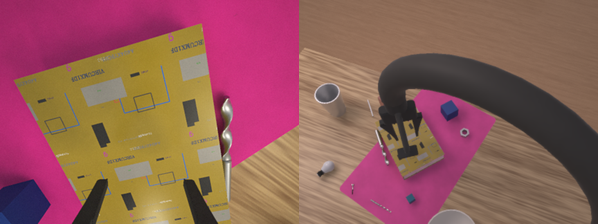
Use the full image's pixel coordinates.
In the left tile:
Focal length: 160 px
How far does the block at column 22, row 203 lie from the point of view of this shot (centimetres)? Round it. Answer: Around 16 centimetres.
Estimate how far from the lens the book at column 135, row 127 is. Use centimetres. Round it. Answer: Around 12 centimetres.
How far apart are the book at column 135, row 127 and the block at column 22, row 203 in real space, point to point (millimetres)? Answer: Around 151 millimetres.
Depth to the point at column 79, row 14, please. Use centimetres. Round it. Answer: Around 13 centimetres.
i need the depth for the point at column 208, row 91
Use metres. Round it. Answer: Around 0.11 metres.
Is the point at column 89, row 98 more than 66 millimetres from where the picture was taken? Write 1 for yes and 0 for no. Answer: 1
